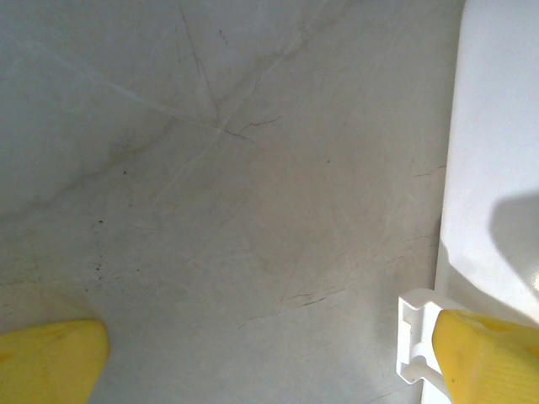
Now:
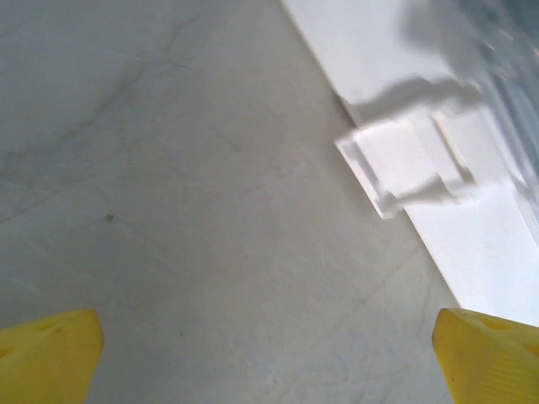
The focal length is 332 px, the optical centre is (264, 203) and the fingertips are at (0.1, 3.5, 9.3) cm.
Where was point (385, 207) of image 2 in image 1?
[410, 369]
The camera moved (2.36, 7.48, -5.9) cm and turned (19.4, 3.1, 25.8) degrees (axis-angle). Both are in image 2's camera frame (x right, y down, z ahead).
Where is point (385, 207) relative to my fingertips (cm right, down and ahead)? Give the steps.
In image 1: (410, 369)
Lens distortion: small
With the camera's turn undone = (410, 369) rotated by (-19.4, -3.1, -25.8) degrees = (515, 428)
Shift in y = 428 - 207 = 221 px
Pixels from centre = 428 - 203 = 225 px
Depth = (focal length · move down - pixels from centre · move ahead) / shift = (332 · 7.48 - 225 · (-5.9)) / 221 = (2483.36 - (-1327.5)) / 221 = 3810.86 / 221 = 17.2 cm
Right of the camera = (x - centre x) · depth / focal length = (385 - 264) · 17.2 / 332 = 6.3 cm
Down from the camera = (y - centre y) · depth / focal length = (207 - 203) · 17.2 / 332 = 0.2 cm
From the fingertips = (right, down, depth) - fingertips = (6.3, 0.2, 17.2) - (0.1, 3.5, 9.3) = (6.2, -3.3, 7.9) cm
Would closing now pinch that exact spot? no
